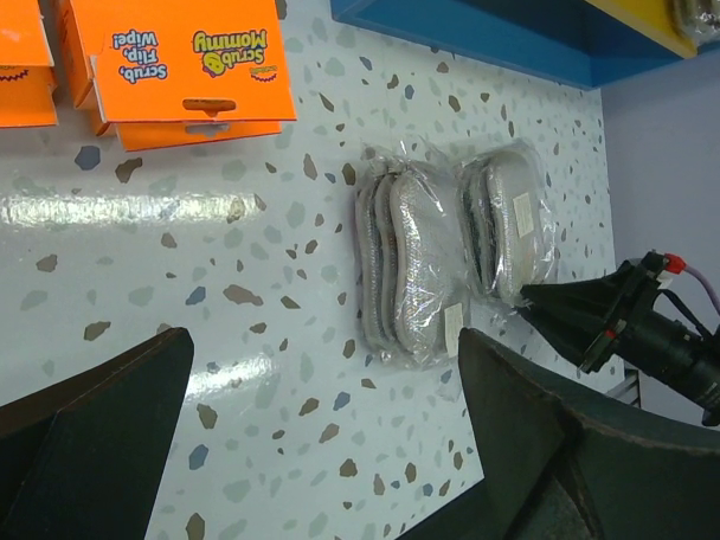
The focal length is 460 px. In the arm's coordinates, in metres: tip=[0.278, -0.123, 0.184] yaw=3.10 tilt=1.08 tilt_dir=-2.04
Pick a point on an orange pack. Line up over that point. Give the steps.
Orange pack: pixel (177, 59)
Where the gripper would land: (155, 317)
Offset right in the image: about -0.022 m (measured parallel to the ground, though from here the point appears right of the landing spot)
Offset up in the image: about 0.122 m
Image right, in the arm's axes = (cos(yaw), sin(yaw)) = (cos(3.10), sin(3.10)) = (-0.999, 0.042)
Image up, in the arm's axes = (-sin(yaw), cos(yaw)) = (-0.042, -0.999)
Move = offset right * image right + offset up * image up = -0.022 * (-0.999, 0.042) + 0.122 * (-0.042, -0.999) = (0.017, -0.123) m
New position = tip + move = (0.278, -0.123) + (0.017, -0.123) = (0.295, -0.246) m
Distance to move = sqrt(0.017^2 + (-0.123)^2) = 0.124 m
Already lined up (within 0.02 m)? 0.124 >= 0.02, so no
